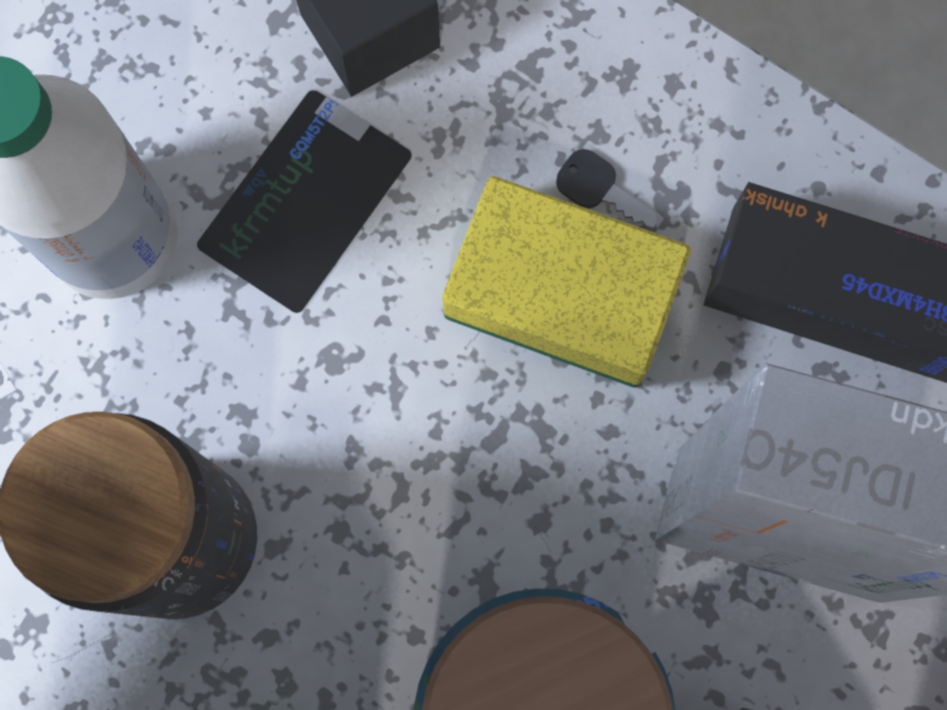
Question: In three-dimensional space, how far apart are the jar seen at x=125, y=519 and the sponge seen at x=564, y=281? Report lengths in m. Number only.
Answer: 0.204

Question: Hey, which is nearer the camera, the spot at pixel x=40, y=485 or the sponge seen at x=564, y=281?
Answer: spot at pixel x=40, y=485

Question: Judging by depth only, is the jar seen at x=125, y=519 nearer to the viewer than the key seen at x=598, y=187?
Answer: Yes

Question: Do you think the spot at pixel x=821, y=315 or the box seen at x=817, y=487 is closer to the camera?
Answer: box seen at x=817, y=487

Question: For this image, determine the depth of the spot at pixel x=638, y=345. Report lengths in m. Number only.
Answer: 0.549

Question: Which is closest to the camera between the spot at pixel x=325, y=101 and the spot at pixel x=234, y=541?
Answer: spot at pixel x=234, y=541

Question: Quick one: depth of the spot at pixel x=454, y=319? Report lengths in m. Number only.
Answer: 0.579

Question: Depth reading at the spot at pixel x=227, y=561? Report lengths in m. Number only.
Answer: 0.507

